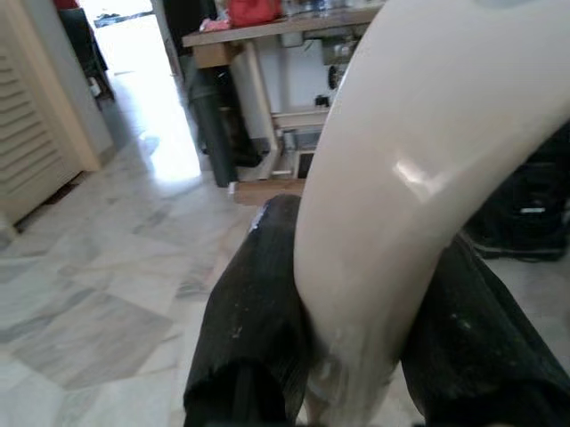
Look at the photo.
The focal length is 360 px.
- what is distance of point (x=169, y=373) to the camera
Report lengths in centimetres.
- About 96.0 centimetres.
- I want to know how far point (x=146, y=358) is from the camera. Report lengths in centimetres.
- Somewhere near 100.5 centimetres.
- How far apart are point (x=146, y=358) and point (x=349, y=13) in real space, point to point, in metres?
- ~1.285 metres
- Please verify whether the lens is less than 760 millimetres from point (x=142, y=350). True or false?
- false
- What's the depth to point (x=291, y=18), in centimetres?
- Roughly 133.4 centimetres from the viewpoint.
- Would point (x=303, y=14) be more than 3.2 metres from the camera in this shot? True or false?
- false
